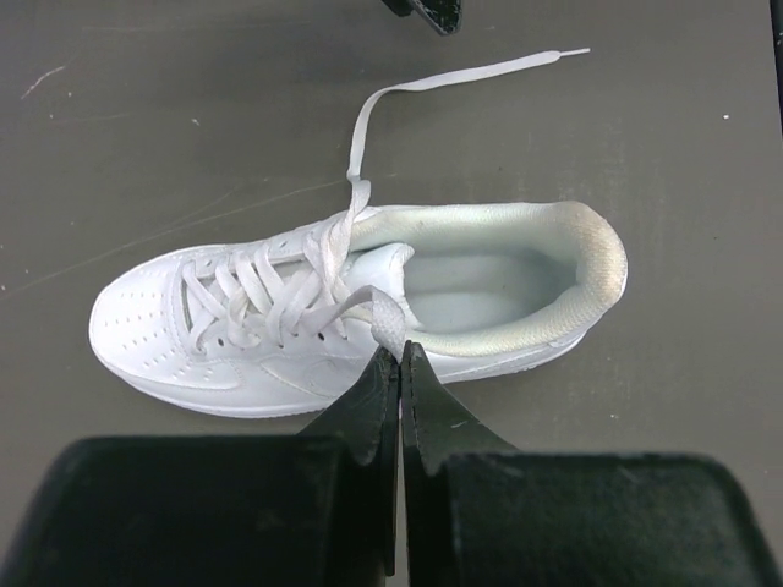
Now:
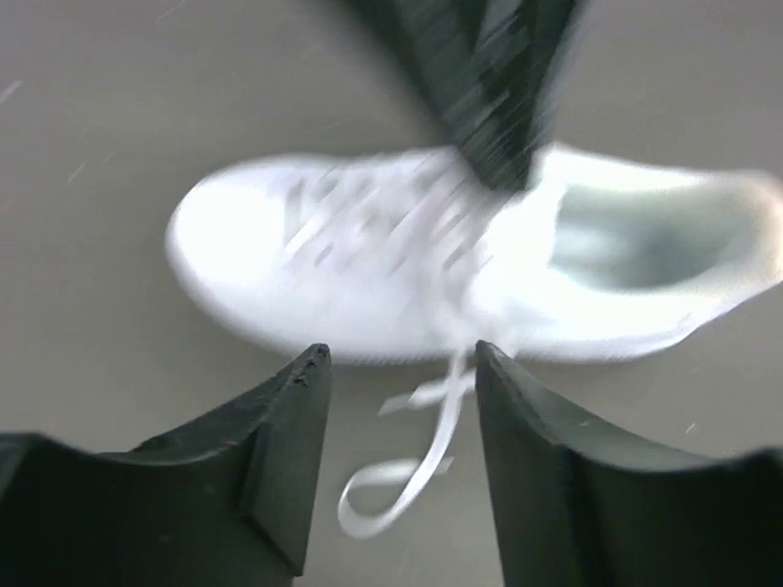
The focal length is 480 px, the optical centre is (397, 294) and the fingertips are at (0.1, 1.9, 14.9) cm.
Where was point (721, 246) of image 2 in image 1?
[571, 267]
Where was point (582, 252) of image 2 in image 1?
[466, 284]
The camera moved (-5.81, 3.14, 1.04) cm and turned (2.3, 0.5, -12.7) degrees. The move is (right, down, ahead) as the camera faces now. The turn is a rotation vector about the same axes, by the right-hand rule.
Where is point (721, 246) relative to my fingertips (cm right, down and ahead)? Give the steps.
Match in image 1: (571, 267)
Lens distortion: small
With the camera's turn undone = (571, 267) rotated by (-2.3, -0.5, 12.7) degrees = (566, 325)
Parallax in x = 566 − 721 = -155 px
Pixels from centre = 566 − 397 = 169 px
Depth = (focal length × move right − pixels from centre × move ahead) ÷ parallax = (480 × (-5.81) − 169 × 1.04) ÷ (-155) = (-2788.8 − 175.76) ÷ (-155) = -2964.56 ÷ (-155) = 19.1 cm
Right of the camera = (x − centre x) × depth ÷ focal length = (721 − 397) × 19.1 ÷ 480 = 12.9 cm
Down from the camera = (y − centre y) × depth ÷ focal length = (246 − 294) × 19.1 ÷ 480 = -1.9 cm
From the fingertips = (right, down, depth) − fingertips = (12.9, -1.9, 19.1) − (0.1, 1.9, 14.9) = (12.8, -3.8, 4.2) cm
Would closing now pinch that exact spot? no
